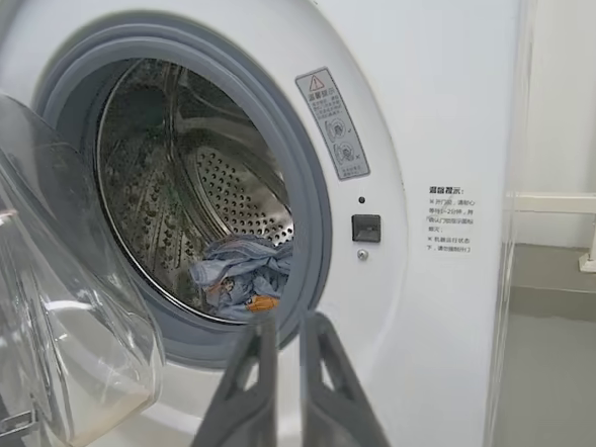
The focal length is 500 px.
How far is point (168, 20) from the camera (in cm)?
37.7
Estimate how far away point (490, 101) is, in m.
0.293
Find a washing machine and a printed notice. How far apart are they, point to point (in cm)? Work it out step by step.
Washing machine: at (246, 33), depth ≈ 35.5 cm
Printed notice: at (452, 207), depth ≈ 32.5 cm
Offset in the image plane ≈ 18.6 cm
Depth offset = 35.5 - 32.5 = 3.0 cm
Straight-line distance = √(offset in the image plane² + depth offset²) = √(18.6² + 3.0²) = 18.8 cm
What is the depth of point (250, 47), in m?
0.358
